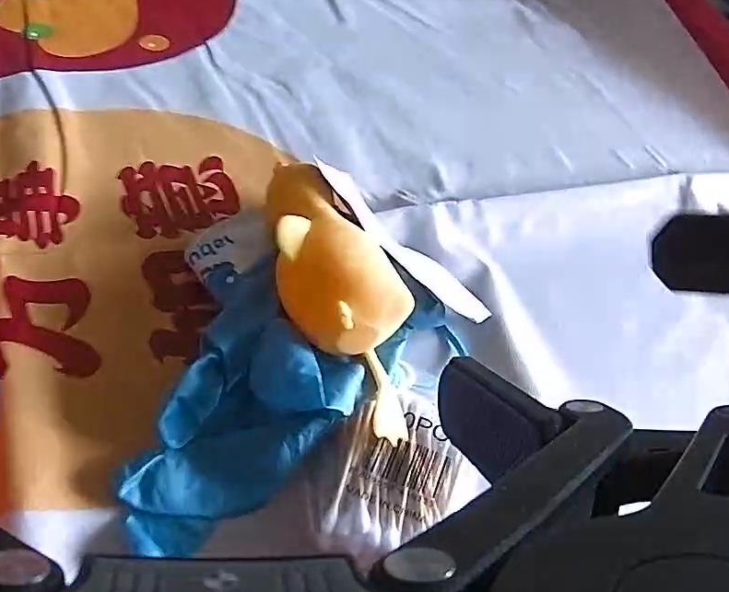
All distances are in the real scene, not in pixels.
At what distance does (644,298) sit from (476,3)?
12.79 inches

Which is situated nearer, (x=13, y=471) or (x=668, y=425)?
(x=13, y=471)

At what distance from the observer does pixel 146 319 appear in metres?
0.27

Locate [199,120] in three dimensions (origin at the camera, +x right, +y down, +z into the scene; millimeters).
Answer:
(-90, -96, 363)

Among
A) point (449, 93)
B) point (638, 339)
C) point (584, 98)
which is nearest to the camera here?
point (638, 339)

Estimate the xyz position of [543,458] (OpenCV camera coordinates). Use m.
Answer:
(0.025, 0.023, 0.093)

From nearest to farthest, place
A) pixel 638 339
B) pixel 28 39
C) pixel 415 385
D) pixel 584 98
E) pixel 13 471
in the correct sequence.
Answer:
pixel 13 471, pixel 415 385, pixel 638 339, pixel 28 39, pixel 584 98

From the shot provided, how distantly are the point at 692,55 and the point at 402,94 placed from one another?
0.31 m

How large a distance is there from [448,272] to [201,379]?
0.459 feet

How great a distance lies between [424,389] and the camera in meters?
0.27

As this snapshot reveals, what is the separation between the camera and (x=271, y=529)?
0.23 m

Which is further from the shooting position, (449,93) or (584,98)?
(584,98)

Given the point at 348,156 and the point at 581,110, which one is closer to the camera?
the point at 348,156

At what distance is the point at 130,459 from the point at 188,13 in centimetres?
33.1

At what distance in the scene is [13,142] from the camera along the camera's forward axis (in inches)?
12.31

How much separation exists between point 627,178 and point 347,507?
31.5cm

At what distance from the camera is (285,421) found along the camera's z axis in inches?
9.26

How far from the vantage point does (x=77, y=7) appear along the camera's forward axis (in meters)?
0.41

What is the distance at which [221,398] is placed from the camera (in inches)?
9.43

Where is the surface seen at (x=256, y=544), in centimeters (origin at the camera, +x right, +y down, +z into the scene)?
(-3.3, 8.5, 22.2)

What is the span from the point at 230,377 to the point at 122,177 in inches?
5.36

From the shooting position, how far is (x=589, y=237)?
1.224ft

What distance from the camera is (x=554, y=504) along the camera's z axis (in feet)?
0.26
